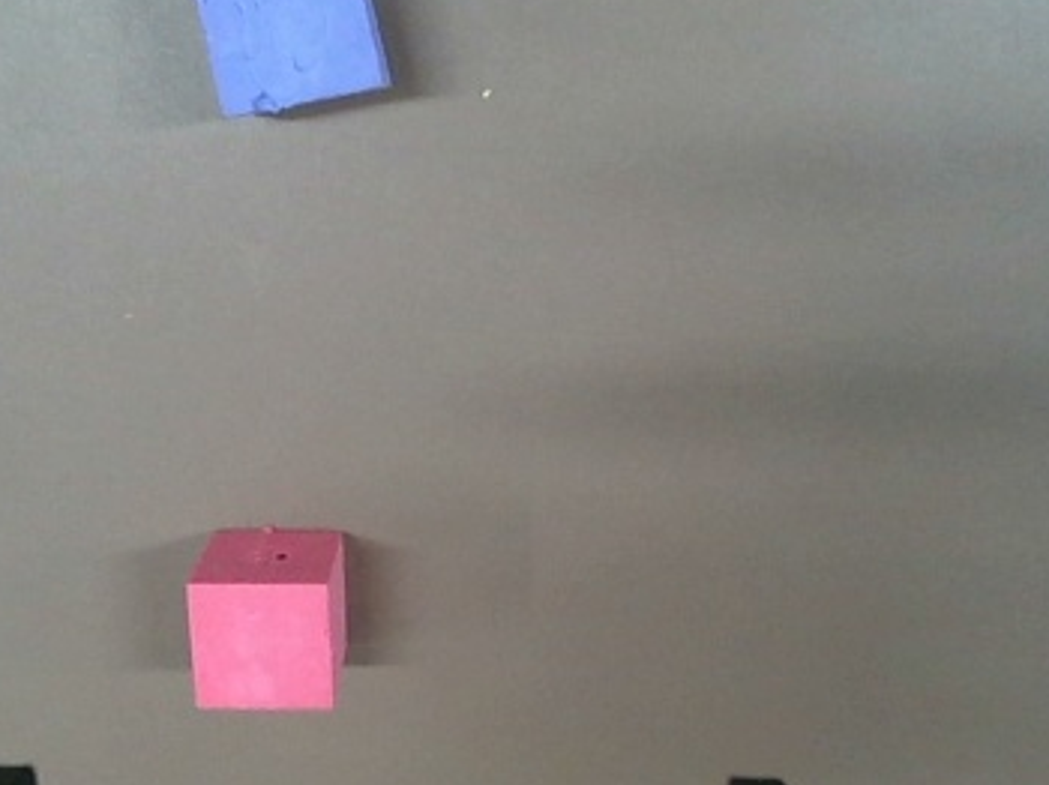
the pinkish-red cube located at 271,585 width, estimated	6.4 cm.
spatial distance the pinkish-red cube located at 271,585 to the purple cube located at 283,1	23.2 cm.
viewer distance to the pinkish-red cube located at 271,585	48.6 cm.
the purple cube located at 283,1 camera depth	42.5 cm.
